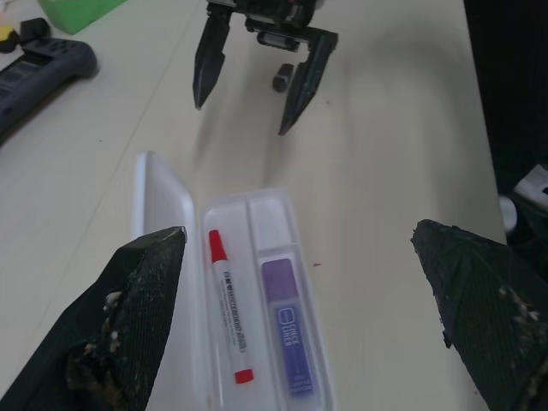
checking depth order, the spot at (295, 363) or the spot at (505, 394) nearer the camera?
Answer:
The spot at (505, 394)
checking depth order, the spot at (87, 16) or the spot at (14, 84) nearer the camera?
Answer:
The spot at (14, 84)
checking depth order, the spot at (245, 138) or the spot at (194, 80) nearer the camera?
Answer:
The spot at (194, 80)
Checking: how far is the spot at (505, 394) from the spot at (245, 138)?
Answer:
34.3 centimeters
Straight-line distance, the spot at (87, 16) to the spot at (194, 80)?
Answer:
38.0 centimeters
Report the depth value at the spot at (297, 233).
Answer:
30.8 centimeters
